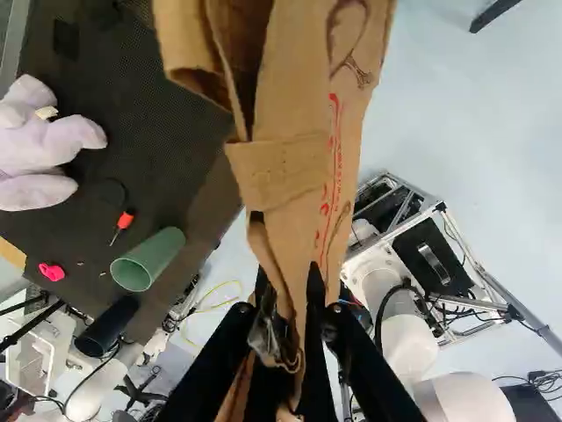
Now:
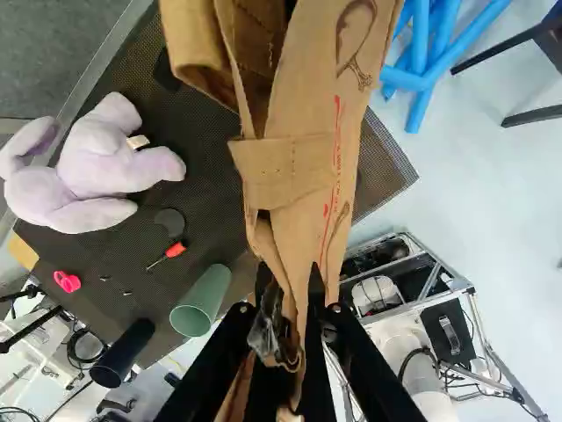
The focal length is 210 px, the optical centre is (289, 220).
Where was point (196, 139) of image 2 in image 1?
[106, 101]
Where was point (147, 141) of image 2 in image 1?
[56, 111]
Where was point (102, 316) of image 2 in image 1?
[95, 302]
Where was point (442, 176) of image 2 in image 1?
[415, 104]
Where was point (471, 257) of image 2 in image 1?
[468, 188]
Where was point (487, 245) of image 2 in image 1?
[484, 171]
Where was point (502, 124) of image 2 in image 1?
[471, 29]
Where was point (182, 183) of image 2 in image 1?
[108, 151]
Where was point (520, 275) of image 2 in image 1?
[528, 198]
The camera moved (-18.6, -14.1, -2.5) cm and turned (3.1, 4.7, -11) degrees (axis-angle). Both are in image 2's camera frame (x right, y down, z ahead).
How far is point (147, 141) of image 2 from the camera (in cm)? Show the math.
Match in image 1: (56, 111)
Lens distortion: too large to triangulate
Depth by eye ≈ 41.9 cm
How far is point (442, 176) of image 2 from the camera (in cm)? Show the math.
Match in image 1: (415, 104)
Lens distortion: small
Without the rotation = (415, 104) rotated by (-3.1, -4.7, 11) degrees = (407, 146)
Parallax in x = 407 - 442 = -35 px
Pixels from centre = 407 - 289 = 118 px
Depth = (focal length · move right - pixels from centre · move ahead) / parallax = (210 · (-18.6) - 118 · (-2.5)) / (-35) = (-3906 - (-295)) / (-35) = -3611 / (-35) = 103.2 cm
